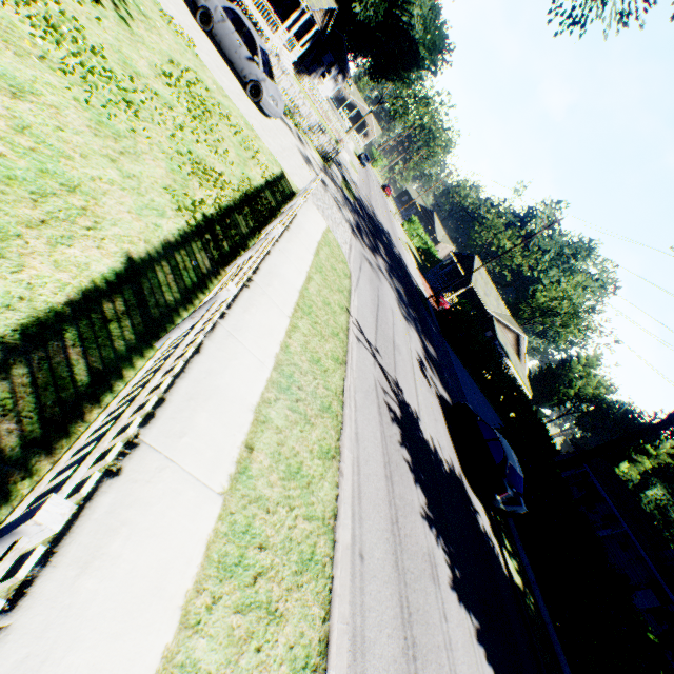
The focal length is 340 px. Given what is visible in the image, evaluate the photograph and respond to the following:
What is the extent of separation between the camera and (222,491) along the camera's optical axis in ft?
12.2

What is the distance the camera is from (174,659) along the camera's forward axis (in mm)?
2609

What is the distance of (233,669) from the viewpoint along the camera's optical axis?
9.54ft

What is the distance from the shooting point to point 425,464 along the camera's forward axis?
9602 millimetres

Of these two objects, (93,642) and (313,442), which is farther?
(313,442)

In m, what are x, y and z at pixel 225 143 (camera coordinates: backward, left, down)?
(-9.41, 3.10, -5.39)

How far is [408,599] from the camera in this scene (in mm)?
5672

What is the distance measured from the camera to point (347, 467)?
20.4 feet

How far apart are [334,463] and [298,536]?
1.56 metres

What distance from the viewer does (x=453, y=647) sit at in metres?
6.07

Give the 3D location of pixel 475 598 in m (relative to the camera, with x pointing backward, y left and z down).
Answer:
(-7.84, -3.22, 6.09)

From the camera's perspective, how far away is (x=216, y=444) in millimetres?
3943

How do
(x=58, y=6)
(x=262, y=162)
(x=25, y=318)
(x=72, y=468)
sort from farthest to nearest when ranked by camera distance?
(x=262, y=162)
(x=58, y=6)
(x=25, y=318)
(x=72, y=468)

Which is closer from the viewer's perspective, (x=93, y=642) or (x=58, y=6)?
(x=93, y=642)

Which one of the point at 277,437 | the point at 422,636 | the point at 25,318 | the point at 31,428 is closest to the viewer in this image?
the point at 31,428

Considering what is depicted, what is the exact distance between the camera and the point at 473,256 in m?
43.5

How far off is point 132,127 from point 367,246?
586 inches

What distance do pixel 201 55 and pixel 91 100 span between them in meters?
8.92

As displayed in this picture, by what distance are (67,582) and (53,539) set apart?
1.02 ft

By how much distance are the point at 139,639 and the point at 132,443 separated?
4.87ft

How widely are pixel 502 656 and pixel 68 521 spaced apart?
9494 millimetres

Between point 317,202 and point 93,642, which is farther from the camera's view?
point 317,202

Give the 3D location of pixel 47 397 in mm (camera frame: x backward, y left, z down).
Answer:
(-2887, 2476, 519)
